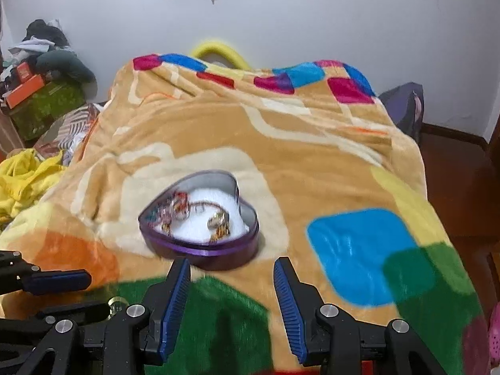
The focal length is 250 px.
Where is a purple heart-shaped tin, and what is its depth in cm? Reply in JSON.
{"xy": [205, 252], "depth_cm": 18.0}
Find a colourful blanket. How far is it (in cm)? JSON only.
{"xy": [316, 155], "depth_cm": 28.4}
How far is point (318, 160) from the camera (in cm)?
27.9
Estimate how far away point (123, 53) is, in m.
1.25
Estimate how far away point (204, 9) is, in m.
1.01
